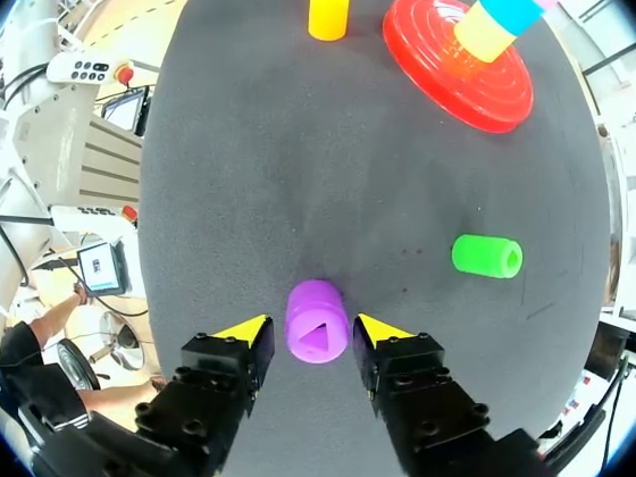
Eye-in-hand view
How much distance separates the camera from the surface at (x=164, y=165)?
Roughly 0.154 m.

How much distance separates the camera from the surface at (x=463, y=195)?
Roughly 0.160 m.

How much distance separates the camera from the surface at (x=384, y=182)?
Roughly 0.158 m.

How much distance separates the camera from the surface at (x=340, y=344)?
Roughly 0.106 m.

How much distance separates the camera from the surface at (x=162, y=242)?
Roughly 0.157 m.

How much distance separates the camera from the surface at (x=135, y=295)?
Roughly 0.611 m.

